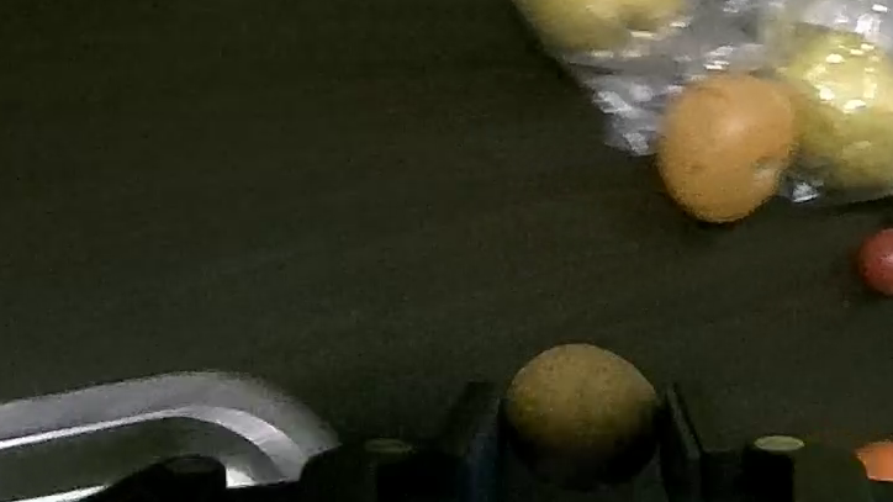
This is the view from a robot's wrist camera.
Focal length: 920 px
1. From the camera's view, which side of the small round brown fruit at x=577, y=402 should I push, right or left, to slide it away from the brownish round fruit at x=729, y=130?
Right
2. Would pulling the brownish round fruit at x=729, y=130 toward the small round brown fruit at x=577, y=402 mean dragging it to the right in the image?
No
3. Would the small round brown fruit at x=577, y=402 take up less of the picture if it were relocated to the brownish round fruit at x=729, y=130's position?
Yes
4. In a depth visualization where nearer surfaces are drawn brighter, which would appear darker, the small round brown fruit at x=577, y=402 or the brownish round fruit at x=729, y=130?
The brownish round fruit
